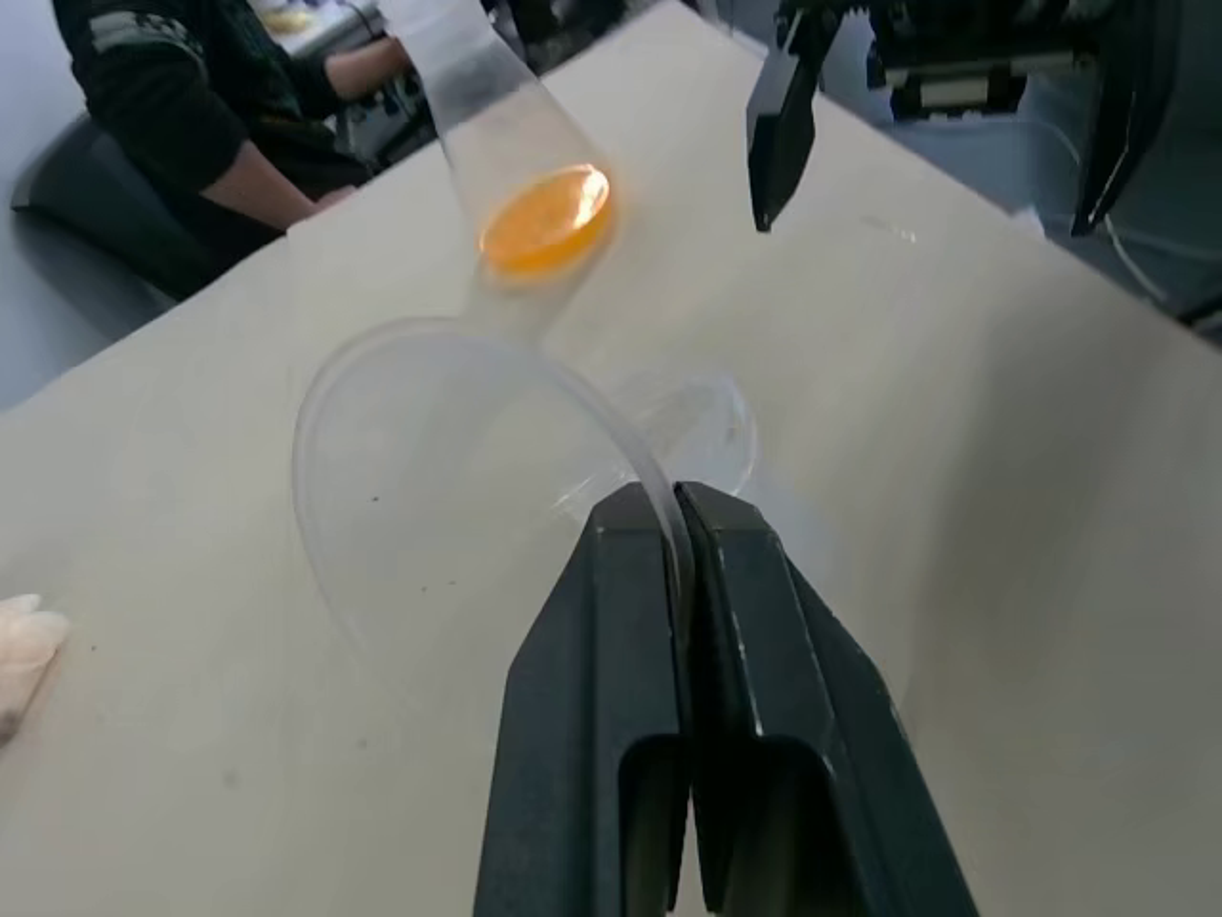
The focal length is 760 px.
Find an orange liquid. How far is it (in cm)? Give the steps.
Pixel: (558, 218)
Opposite edges: (489, 264), (609, 185)
Apparent span = √((609 - 489)² + (264 - 185)²) = 144 px
True span ≈ 9.3 cm
Depth = focal length · true span / apparent span = 760 · 9.3 / 144 = 49.1 cm
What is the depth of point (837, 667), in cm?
6.5
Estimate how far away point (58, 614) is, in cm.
46.1
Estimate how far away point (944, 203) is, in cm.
38.0
